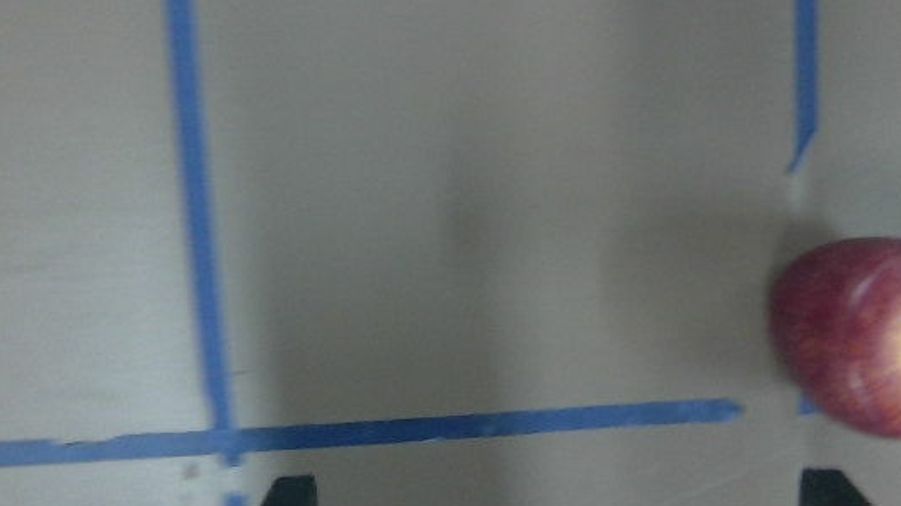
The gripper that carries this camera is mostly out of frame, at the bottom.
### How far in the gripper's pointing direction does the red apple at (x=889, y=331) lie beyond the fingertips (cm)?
13.3

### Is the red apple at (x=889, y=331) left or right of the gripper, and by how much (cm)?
right by 13.6

